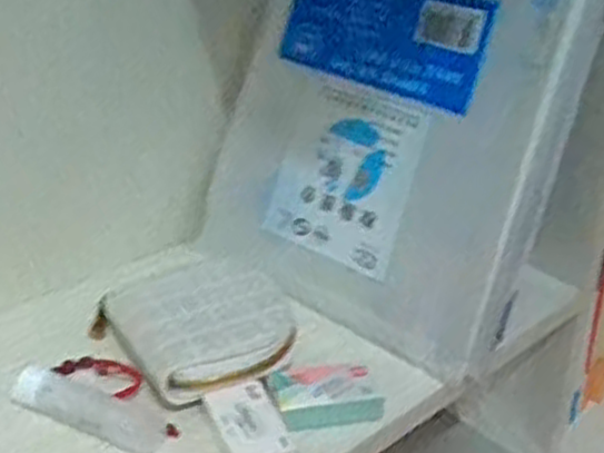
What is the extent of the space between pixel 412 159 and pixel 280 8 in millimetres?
131

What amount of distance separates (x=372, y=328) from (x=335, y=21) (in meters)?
0.18

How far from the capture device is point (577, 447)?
103.1 centimetres

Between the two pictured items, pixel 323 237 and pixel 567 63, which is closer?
pixel 567 63

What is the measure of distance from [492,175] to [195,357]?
18.1 cm

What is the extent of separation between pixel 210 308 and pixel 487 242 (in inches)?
6.03

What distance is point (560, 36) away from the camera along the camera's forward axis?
418 millimetres

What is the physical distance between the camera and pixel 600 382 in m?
0.82

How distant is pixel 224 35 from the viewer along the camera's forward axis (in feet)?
1.81

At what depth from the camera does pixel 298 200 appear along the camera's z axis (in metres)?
0.55

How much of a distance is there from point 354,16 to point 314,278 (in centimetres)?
16.0

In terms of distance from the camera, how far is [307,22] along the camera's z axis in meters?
0.53

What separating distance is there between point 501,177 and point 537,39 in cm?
7.4

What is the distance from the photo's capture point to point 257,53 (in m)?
0.55

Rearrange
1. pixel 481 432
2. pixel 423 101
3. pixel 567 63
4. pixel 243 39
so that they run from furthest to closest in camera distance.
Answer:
pixel 481 432 > pixel 243 39 > pixel 423 101 > pixel 567 63

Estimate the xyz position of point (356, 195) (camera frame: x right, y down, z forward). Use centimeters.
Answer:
(3.3, -1.9, 52.3)

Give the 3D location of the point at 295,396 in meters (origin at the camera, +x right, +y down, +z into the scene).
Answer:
(-0.003, 0.087, 0.451)

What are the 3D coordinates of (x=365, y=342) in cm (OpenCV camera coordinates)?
(3.7, 6.8, 51.8)

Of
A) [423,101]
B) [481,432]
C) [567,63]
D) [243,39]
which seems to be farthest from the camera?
[481,432]

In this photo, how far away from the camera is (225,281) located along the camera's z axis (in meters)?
0.51

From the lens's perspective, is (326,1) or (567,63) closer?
(567,63)

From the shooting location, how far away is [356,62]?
0.52 metres

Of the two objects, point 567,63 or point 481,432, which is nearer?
point 567,63
